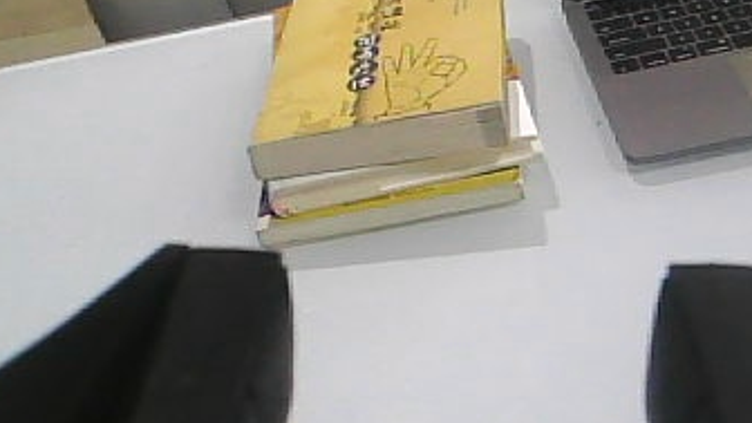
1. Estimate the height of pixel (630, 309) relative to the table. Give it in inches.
0.0 inches
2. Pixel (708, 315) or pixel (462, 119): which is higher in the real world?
pixel (708, 315)
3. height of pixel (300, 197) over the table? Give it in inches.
1.0 inches
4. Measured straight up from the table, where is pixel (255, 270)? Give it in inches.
12.5 inches
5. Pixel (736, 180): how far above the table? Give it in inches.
0.0 inches
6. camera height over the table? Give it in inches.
15.3 inches
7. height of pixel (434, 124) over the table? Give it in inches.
2.3 inches
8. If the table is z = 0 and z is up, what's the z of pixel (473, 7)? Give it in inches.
2.7 inches
